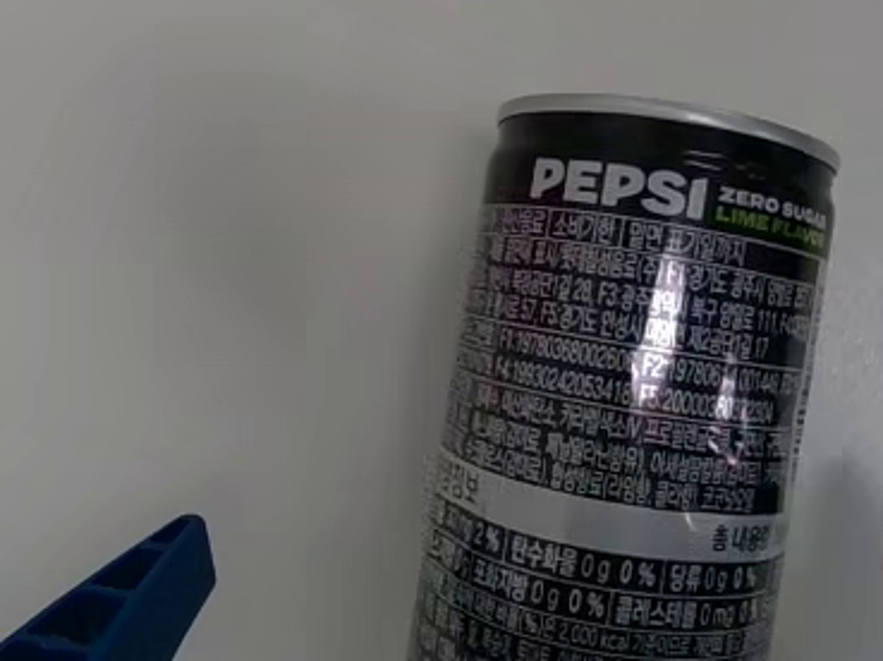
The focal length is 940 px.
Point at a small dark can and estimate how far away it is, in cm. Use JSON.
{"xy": [620, 506], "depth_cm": 11.9}
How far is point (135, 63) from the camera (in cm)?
17.7
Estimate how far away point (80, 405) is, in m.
0.175
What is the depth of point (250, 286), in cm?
17.2
